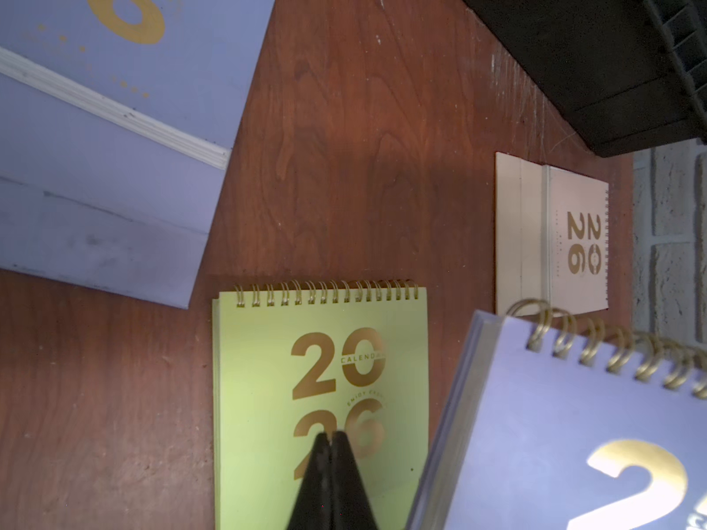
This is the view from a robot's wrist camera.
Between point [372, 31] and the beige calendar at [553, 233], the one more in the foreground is point [372, 31].
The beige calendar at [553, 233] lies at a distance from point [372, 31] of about 28.4cm.
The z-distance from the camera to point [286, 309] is 17.1cm.
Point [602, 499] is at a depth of 10.4cm.
